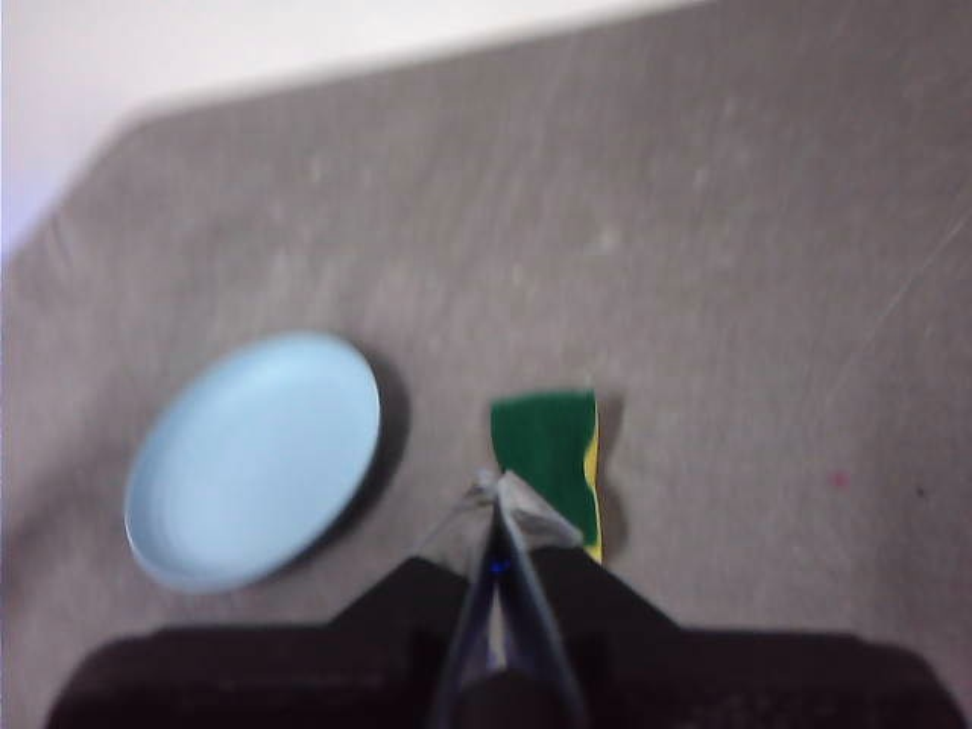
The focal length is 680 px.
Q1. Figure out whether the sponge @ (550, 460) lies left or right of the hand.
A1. Right.

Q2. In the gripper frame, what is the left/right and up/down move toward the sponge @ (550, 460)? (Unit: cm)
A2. Right 3.1 cm, down 12.4 cm.

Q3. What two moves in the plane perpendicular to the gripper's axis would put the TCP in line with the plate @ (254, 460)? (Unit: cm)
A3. Left 17.9 cm, down 17.8 cm.

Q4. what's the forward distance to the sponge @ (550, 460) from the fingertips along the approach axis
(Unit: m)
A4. About 0.233 m.

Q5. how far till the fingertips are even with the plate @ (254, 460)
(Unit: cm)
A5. About 33.1 cm.

